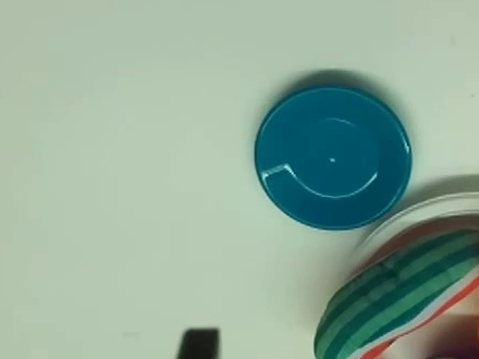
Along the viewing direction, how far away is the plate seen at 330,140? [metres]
0.51m.
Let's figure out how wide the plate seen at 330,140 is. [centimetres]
10cm.
